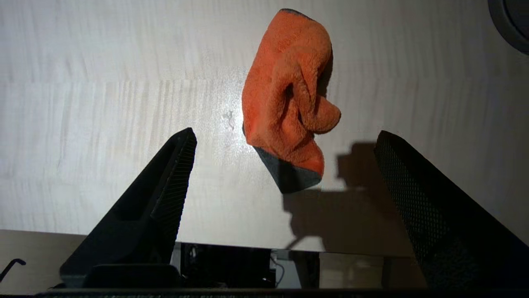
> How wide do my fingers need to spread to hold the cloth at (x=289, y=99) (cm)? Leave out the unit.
11.2
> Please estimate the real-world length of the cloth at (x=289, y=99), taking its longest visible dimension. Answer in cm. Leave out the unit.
17.0
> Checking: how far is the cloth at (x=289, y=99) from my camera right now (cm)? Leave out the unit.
25.1
